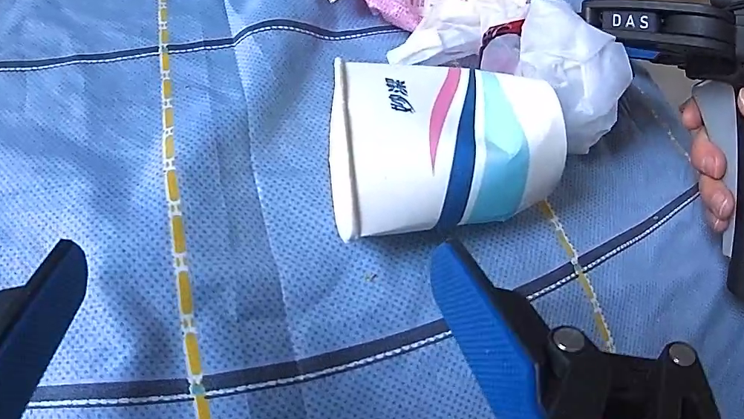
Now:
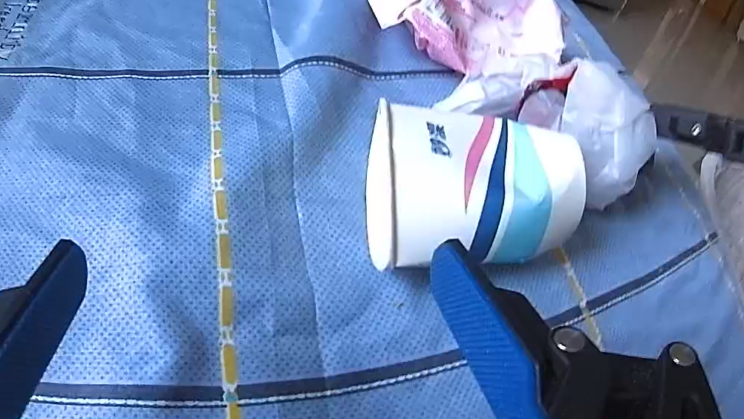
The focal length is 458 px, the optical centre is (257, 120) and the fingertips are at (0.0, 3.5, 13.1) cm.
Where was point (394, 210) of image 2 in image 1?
[353, 175]
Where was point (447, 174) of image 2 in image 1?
[410, 131]
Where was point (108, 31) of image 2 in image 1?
[57, 19]
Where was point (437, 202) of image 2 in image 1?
[401, 163]
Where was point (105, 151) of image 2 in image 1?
[55, 142]
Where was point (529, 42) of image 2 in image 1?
out of view
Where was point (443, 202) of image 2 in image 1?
[408, 163]
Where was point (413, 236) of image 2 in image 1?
[378, 202]
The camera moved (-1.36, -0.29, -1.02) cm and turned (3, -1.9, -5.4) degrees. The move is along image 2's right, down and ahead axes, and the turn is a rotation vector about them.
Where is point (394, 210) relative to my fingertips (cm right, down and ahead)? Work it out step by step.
In image 1: (353, 175)
Lens distortion: too large to triangulate
Estimated depth ≈ 14.8 cm
Right of the camera ≈ 4.7 cm
Down from the camera ≈ 3.0 cm
Offset = (right, down, depth) - fingertips = (4.7, 3.0, 14.8) - (0.0, 3.5, 13.1) = (4.7, -0.5, 1.7) cm
Between the fingers? no
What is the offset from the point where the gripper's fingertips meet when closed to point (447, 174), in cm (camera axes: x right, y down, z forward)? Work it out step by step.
In image 1: (410, 131)
Lens distortion: too large to triangulate
Estimated depth ≈ 15.2 cm
Right of the camera ≈ 6.8 cm
Down from the camera ≈ 1.9 cm
Offset = (right, down, depth) - fingertips = (6.8, 1.9, 15.2) - (0.0, 3.5, 13.1) = (6.8, -1.6, 2.1) cm
Between the fingers? no
